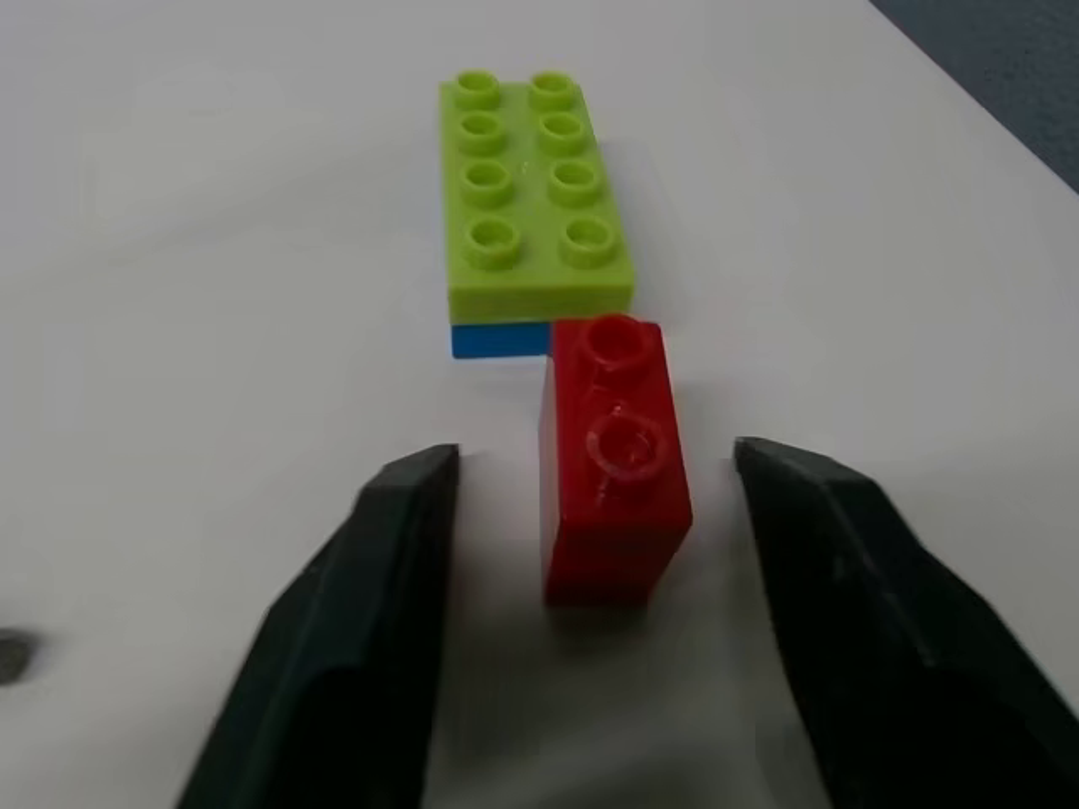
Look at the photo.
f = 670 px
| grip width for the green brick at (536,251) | 3 cm |
